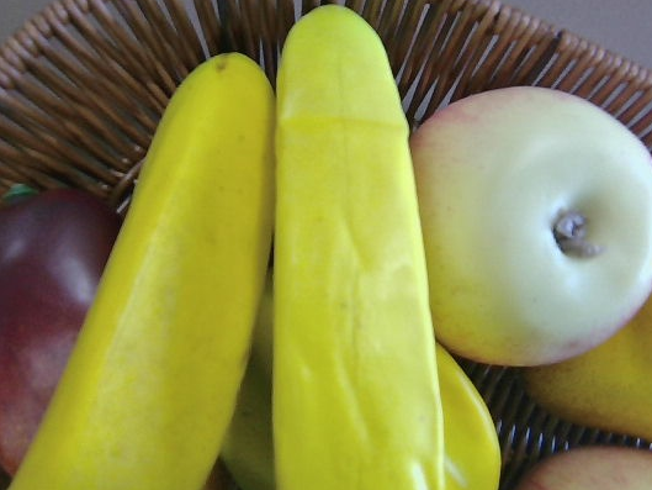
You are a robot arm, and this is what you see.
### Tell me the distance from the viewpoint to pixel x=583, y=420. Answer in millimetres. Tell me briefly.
Around 187 millimetres.

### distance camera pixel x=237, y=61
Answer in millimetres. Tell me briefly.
Depth: 161 millimetres.

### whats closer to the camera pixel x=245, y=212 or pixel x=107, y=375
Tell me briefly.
pixel x=107, y=375

